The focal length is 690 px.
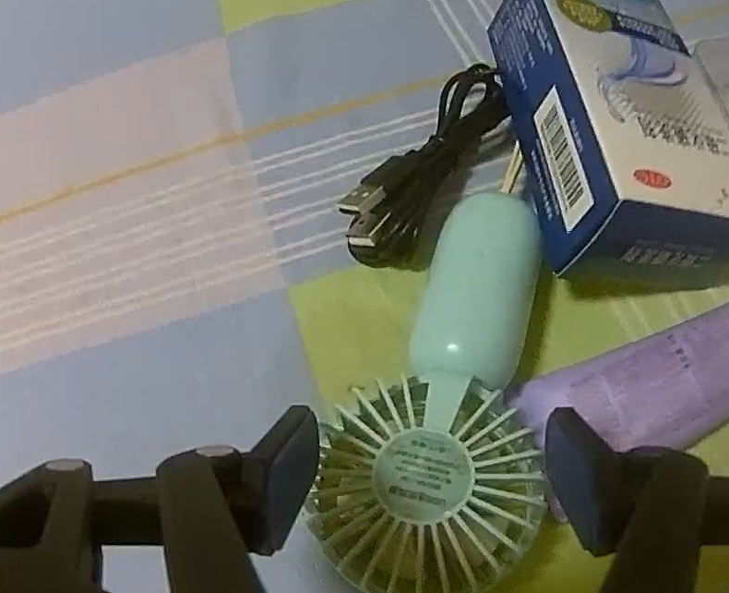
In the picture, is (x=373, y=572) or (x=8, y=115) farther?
(x=8, y=115)

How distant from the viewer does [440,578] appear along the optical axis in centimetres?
15.3

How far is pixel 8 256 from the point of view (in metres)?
0.26

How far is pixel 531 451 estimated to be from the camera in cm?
16.3

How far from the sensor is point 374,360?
221 mm

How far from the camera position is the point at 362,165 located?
10.28 inches

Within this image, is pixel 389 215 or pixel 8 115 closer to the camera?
pixel 389 215

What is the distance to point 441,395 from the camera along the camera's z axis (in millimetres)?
169

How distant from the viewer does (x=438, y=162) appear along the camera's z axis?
0.24m

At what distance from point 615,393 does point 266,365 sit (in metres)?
0.11

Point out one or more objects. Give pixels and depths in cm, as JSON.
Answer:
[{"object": "checked tablecloth", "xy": [83, 131], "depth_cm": 29.0}, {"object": "mint handheld fan", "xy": [443, 436], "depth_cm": 16.2}, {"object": "blue-and-white carton", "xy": [614, 131], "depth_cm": 18.7}, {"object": "purple tube", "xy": [683, 371], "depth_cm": 18.5}]

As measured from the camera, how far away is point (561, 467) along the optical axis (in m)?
0.13

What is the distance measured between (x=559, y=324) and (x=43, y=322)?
0.19 meters

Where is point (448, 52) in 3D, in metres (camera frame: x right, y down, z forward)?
(0.036, -0.107, 0.288)

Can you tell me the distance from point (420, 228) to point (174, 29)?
175 mm

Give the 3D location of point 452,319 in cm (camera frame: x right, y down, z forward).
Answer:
(2.5, 0.6, 19.4)

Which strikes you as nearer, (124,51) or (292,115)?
(292,115)

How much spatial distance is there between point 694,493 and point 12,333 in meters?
0.24
